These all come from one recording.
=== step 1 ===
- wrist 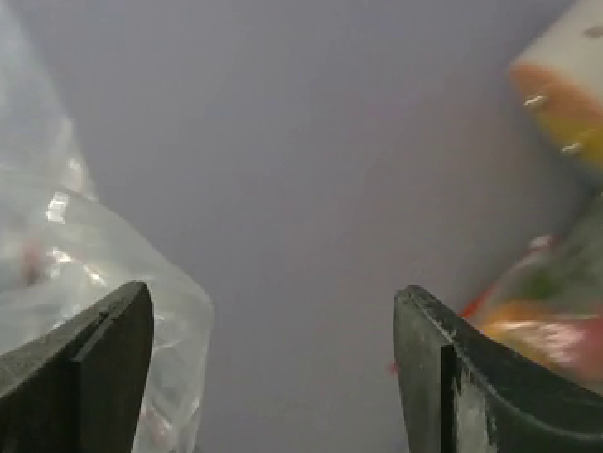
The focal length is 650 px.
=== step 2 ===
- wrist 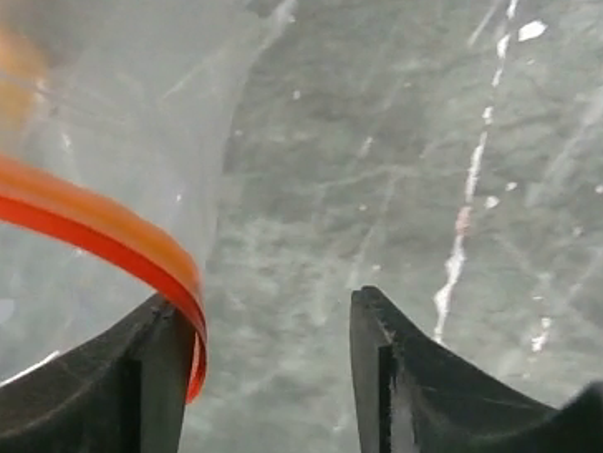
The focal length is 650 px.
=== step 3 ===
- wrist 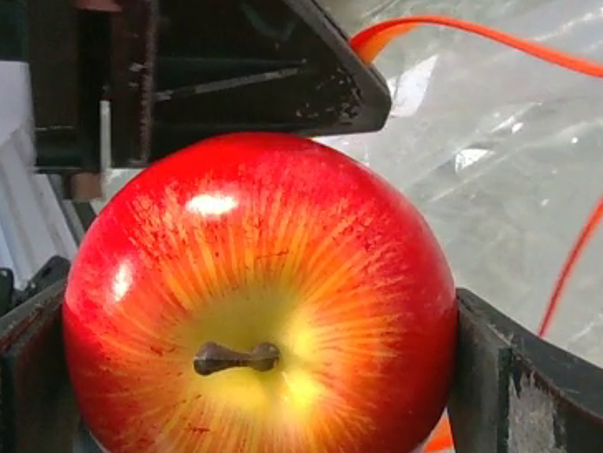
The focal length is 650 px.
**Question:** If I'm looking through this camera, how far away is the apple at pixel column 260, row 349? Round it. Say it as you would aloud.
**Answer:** eleven centimetres

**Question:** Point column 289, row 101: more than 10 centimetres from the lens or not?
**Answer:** yep

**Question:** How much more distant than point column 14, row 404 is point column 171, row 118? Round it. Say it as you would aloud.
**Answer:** eight centimetres

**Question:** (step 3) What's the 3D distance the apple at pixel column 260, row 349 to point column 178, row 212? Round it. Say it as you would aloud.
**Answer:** three centimetres

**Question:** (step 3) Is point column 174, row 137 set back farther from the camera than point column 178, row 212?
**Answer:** yep

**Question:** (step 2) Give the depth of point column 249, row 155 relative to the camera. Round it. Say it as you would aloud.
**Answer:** thirty centimetres

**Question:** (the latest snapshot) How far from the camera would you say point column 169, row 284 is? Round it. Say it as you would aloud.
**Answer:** eleven centimetres

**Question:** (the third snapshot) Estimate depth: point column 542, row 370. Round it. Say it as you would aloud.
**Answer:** nine centimetres

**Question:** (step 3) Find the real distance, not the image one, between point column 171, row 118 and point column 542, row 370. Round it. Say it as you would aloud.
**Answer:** twelve centimetres

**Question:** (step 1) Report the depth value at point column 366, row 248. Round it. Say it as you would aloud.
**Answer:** eighty-four centimetres

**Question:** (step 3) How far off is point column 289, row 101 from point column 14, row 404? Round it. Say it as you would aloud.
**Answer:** eleven centimetres

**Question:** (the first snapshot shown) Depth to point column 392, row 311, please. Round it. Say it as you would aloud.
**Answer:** eighty-five centimetres

